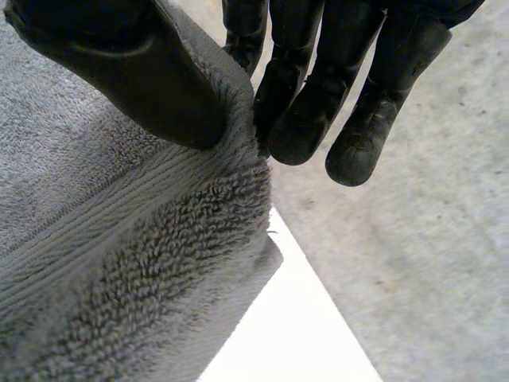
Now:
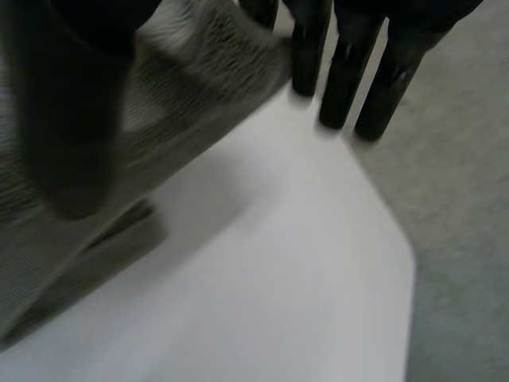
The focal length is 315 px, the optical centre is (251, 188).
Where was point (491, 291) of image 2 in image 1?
out of view
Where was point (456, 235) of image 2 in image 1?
out of view
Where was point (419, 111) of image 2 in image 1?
[392, 291]
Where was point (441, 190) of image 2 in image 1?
[418, 360]
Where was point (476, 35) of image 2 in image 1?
[426, 243]
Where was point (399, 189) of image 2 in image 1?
[383, 354]
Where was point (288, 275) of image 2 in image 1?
out of view
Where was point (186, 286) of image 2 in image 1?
out of view
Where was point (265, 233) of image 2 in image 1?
out of view
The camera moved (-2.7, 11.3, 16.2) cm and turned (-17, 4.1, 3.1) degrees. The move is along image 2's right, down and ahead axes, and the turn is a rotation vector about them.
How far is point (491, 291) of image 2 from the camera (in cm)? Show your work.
Same point in image 1: out of view, so can't triangulate
Depth ≈ 51.4 cm
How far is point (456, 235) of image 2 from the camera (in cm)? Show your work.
Same point in image 1: out of view, so can't triangulate
Depth ≈ 50.8 cm
